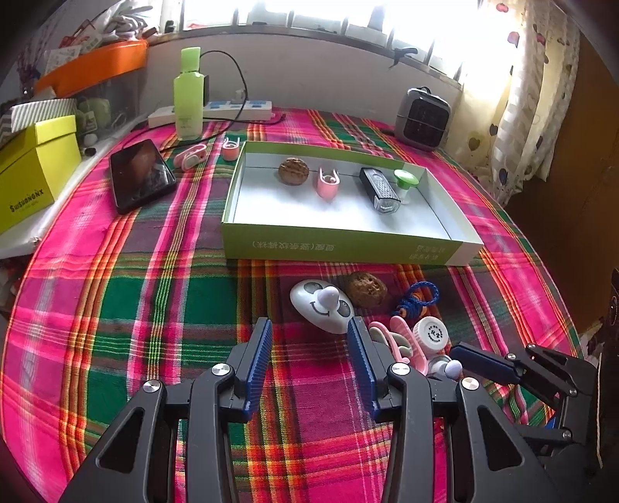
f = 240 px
From the camera's point of view, is the white cap at (430, 334) or the power strip farther away? -> Looks like the power strip.
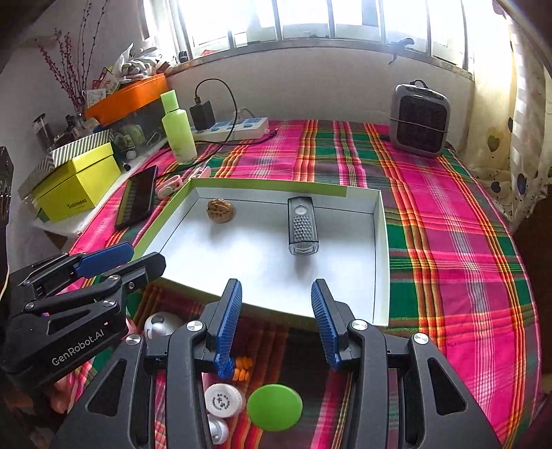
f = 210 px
From the camera's point of view, is the box at (204, 253) or the small heater farther away? -> Looks like the small heater.
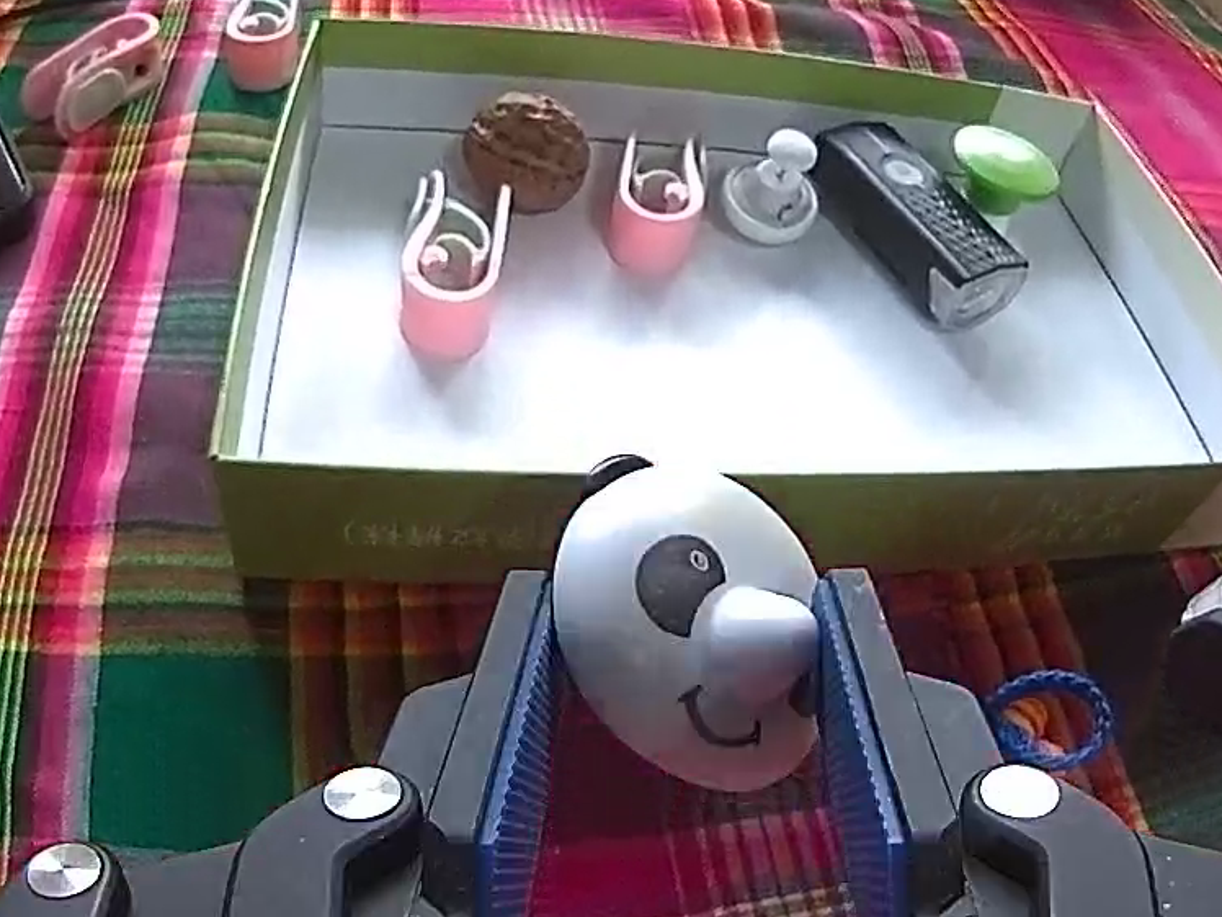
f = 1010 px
From the camera's point of view, is the pink clip at (90, 77) or the white panda toy farther away? -> Looks like the pink clip.
